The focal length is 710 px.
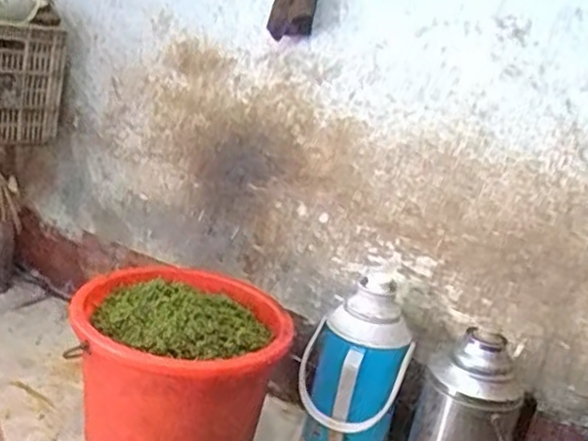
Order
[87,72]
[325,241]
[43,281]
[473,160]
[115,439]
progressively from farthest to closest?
1. [43,281]
2. [87,72]
3. [325,241]
4. [473,160]
5. [115,439]

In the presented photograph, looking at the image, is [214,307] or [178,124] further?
[178,124]

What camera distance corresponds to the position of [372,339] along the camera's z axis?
121.0 centimetres

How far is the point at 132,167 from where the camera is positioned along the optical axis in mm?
1535

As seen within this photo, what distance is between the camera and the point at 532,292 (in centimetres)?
124.3

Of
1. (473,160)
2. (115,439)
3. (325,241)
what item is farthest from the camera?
(325,241)

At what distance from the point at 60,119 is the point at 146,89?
0.806ft

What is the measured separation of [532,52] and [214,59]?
1.836ft

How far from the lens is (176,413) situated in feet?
3.323

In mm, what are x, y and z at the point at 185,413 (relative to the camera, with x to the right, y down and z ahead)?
(-158, 281, 1024)

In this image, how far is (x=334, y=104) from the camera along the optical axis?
1284 mm

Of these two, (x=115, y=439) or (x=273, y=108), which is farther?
(x=273, y=108)

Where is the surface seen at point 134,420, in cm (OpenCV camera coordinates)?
(-22.9, 28.6, 100.1)

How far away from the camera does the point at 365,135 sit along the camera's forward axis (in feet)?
4.189

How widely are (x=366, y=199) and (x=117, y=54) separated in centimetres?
60.3

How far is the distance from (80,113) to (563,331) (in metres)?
1.069

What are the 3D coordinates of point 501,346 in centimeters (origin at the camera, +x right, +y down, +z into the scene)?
(31.4, 19.2, 110.3)

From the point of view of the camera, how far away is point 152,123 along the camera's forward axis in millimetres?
1478

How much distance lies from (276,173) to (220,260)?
0.810 feet

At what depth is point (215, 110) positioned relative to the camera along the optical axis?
1394mm

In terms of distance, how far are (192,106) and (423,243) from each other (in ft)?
1.712

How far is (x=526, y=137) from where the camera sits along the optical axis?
1196mm

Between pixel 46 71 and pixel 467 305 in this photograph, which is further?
pixel 46 71
